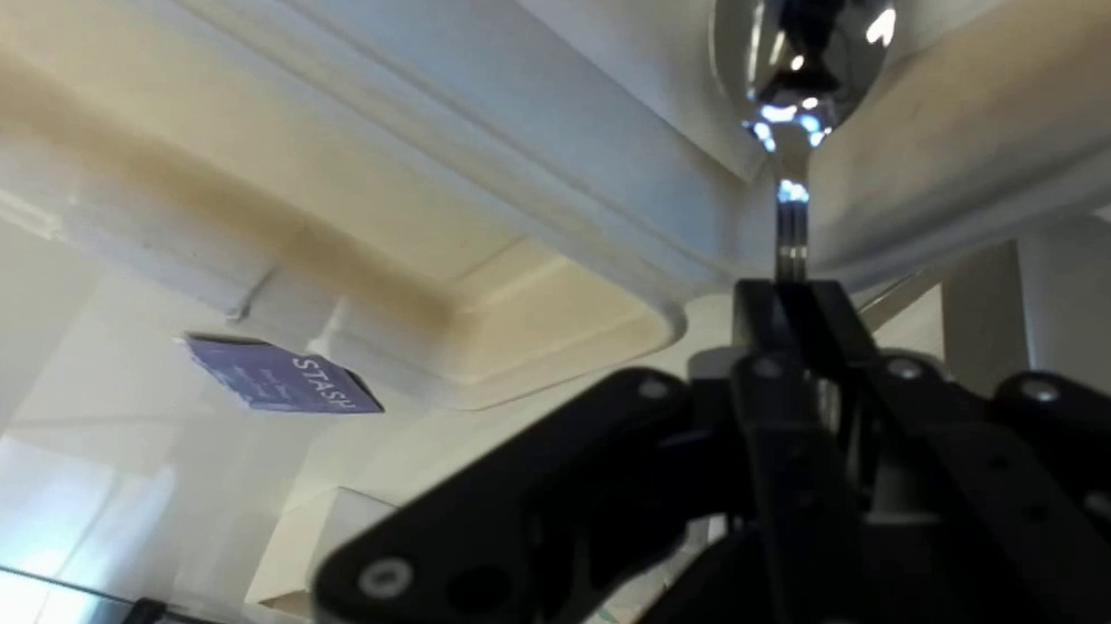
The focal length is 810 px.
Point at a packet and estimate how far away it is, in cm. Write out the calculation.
Location: (283, 376)
Edge pixels: (194, 361), (379, 402)
Apparent size = sqrt((379 - 194)^2 + (402 - 361)^2) = 189 px
Real size ≈ 9.1 cm
Depth = focal length * real size / apparent size = 810 * 9.1 / 189 = 39.0 cm
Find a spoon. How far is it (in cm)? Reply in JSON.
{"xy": [804, 18], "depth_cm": 15.4}
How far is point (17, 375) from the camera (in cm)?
46.2
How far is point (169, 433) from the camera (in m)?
0.50
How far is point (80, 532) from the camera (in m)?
0.82
